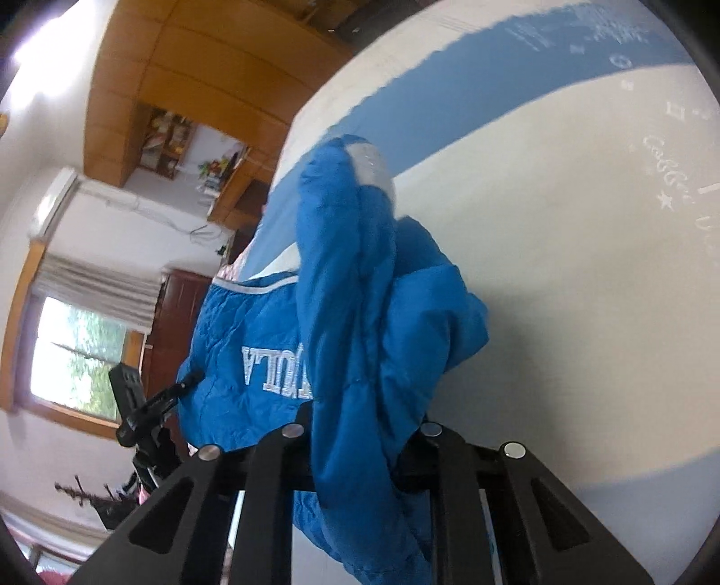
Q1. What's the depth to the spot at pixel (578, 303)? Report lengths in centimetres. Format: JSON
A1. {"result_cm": 14.6}

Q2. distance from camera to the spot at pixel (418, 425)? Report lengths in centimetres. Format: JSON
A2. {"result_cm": 8.1}

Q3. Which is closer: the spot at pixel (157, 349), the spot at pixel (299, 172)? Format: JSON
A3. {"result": "spot at pixel (299, 172)"}

